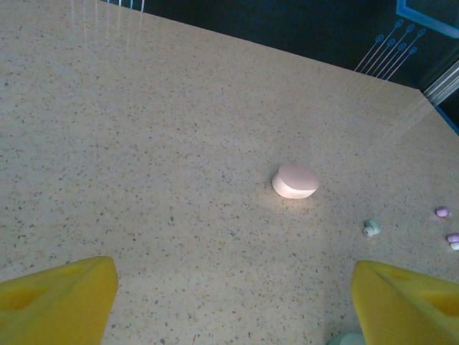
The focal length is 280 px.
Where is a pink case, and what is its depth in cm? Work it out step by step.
Position in the image: (295, 180)
Edges: (295, 163), (295, 198)
Apparent size = 198 - 163 = 35 px
Physical size ~ 4.5 cm
Depth = focal length * physical size / apparent size = 280 * 4.5 / 35 = 36.0 cm
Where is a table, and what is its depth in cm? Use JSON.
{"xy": [144, 144], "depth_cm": 31.9}
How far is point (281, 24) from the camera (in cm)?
55.8
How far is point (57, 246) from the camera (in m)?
0.23
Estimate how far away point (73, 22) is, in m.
0.41
